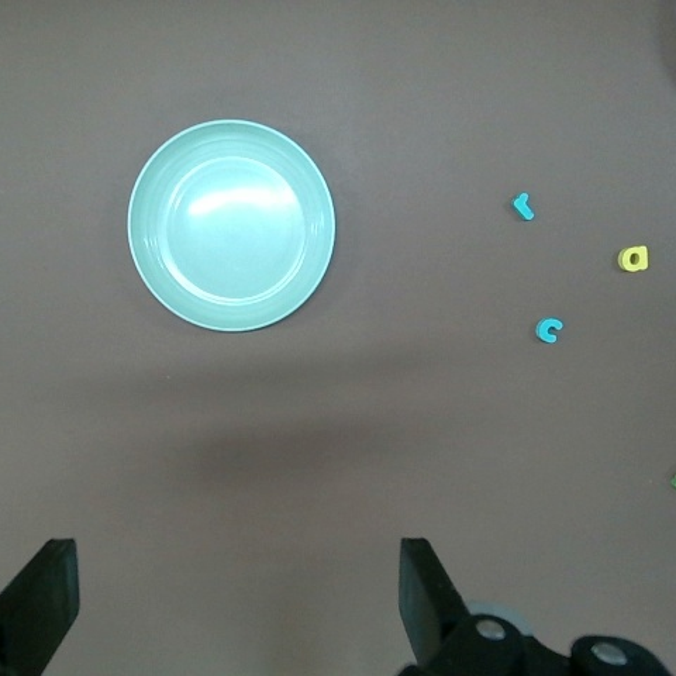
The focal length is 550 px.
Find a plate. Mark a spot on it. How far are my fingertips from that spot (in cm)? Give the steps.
Where the fingertips would meet: pixel (240, 550), depth ≈ 16.4 cm
Plate: pixel (231, 204), depth ≈ 53.4 cm
Ahead = object depth - fingertip depth = 53.4 - 16.4 = 37.0 cm
Right of the fingertips ≈ -3.2 cm
Down from the fingertips ≈ -19.8 cm
Distance = sqrt(ahead^2 + right^2 + down^2) = sqrt(37.0^2 + (-3.2)^2 + (-19.8)^2) = 42.1 cm
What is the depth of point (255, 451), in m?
0.579
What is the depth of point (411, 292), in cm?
55.3
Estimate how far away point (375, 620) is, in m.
0.612
